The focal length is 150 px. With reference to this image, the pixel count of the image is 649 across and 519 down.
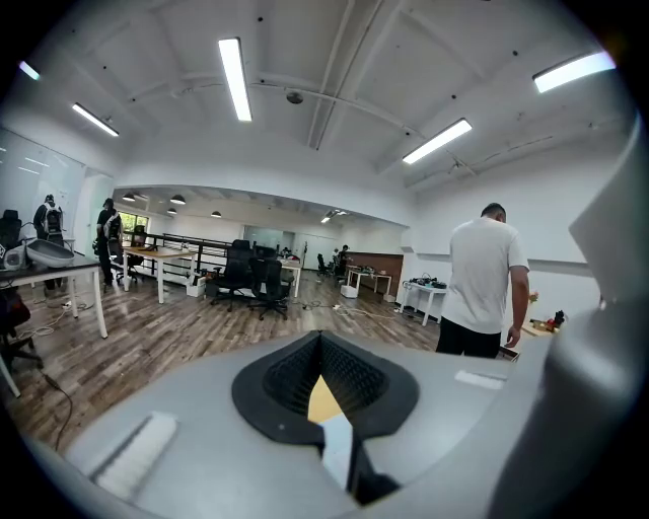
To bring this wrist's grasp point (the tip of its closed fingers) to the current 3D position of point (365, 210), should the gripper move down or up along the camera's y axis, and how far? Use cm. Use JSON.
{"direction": "up", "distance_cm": 111.1}

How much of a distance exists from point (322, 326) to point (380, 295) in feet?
10.770

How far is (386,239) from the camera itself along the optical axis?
4.979 meters

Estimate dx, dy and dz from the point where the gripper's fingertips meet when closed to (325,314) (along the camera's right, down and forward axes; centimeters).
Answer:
(10.0, 102.7, 262.4)

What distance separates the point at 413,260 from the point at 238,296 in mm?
4225

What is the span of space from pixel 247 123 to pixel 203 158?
124.5 centimetres

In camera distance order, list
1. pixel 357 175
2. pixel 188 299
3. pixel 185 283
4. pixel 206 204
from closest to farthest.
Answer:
pixel 188 299 → pixel 185 283 → pixel 357 175 → pixel 206 204

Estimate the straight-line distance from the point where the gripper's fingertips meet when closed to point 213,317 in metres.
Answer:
2.394

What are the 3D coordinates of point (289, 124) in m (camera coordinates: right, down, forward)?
(-0.596, -2.679, 2.493)

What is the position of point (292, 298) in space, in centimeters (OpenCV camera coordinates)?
(-59.8, 94.4, 334.9)

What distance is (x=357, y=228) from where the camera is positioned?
5567 mm

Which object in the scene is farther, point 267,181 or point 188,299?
point 267,181

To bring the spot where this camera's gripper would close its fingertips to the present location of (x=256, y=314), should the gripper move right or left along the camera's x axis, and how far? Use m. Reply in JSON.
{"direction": "left", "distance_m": 1.002}

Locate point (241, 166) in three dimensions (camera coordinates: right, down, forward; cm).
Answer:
(-159.7, -186.5, 271.0)

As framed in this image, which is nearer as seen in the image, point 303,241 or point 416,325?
point 416,325

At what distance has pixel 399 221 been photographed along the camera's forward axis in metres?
3.530

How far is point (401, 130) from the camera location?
6.902ft

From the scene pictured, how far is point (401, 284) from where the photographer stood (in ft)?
12.964

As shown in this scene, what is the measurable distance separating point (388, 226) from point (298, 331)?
177.75 inches

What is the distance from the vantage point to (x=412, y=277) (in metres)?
3.648

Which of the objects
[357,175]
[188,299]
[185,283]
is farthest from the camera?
[357,175]

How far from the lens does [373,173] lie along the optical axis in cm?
335.6

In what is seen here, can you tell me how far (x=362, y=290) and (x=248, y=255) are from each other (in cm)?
407.3

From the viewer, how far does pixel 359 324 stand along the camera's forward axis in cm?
245.5

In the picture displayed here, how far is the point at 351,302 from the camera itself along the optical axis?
3.687m

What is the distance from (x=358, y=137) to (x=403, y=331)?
12.408 ft

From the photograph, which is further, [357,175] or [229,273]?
[357,175]
